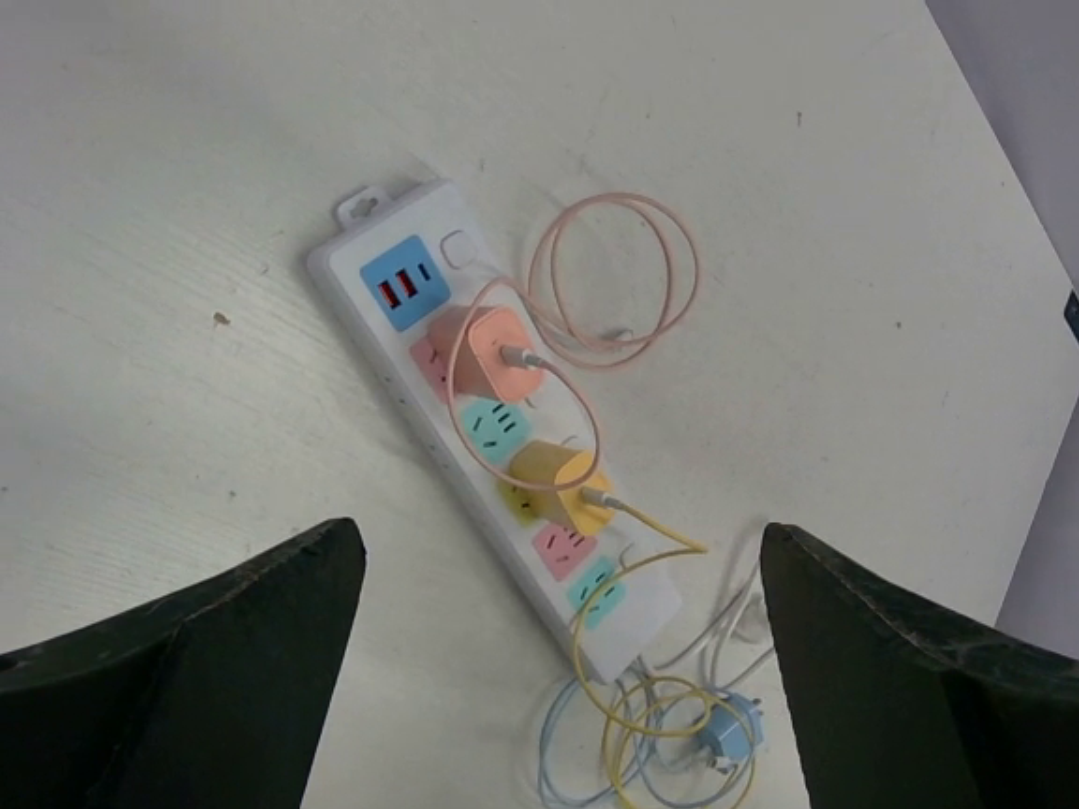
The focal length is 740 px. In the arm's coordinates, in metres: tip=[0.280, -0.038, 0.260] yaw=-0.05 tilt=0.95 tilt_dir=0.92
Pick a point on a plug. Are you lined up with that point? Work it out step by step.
Plug: pixel (544, 463)
Spot straight below the gripper: (249, 432)
Offset right in the image ≈ 0.124 m
Offset up in the image ≈ -0.020 m
Image right, in the arm's axes = (cos(yaw), sin(yaw)) = (cos(-0.05), sin(-0.05)) = (0.999, -0.050)
Image up, in the arm's axes = (-sin(yaw), cos(yaw)) = (0.050, 0.999)
Move = offset right · image right + offset up · image up = 0.124 · (0.999, -0.050) + (-0.020) · (0.050, 0.999) = (0.123, -0.026) m
New position = tip + move = (0.280, -0.038) + (0.123, -0.026) = (0.403, -0.064) m
Length of the move = √(0.123² + (-0.026)²) = 0.126 m
Lined up (within 0.02 m)? 0.126 ≥ 0.02, so no
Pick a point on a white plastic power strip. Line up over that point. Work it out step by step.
White plastic power strip: pixel (409, 257)
Spot straight below the gripper: (249, 432)
Offset right in the image ≈ 0.067 m
Offset up in the image ≈ 0.079 m
Image right, in the arm's axes = (cos(yaw), sin(yaw)) = (cos(-0.05), sin(-0.05)) = (0.999, -0.050)
Image up, in the arm's axes = (-sin(yaw), cos(yaw)) = (0.050, 0.999)
Move = offset right · image right + offset up · image up = 0.067 · (0.999, -0.050) + 0.079 · (0.050, 0.999) = (0.071, 0.076) m
New position = tip + move = (0.280, -0.038) + (0.071, 0.076) = (0.351, 0.038) m
Length of the move = √(0.071² + 0.076²) = 0.104 m
Lined up before moving (within 0.02 m)? 0.104 ≥ 0.02, so no
